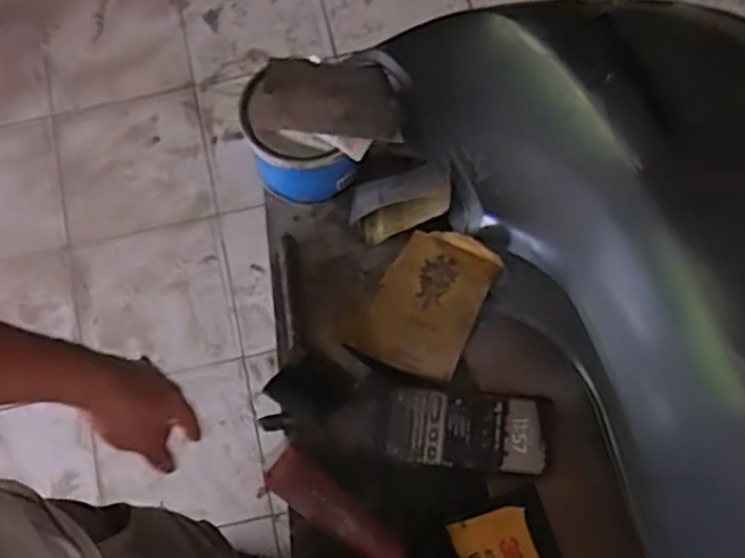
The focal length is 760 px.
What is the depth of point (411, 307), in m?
0.783
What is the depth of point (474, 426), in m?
0.763
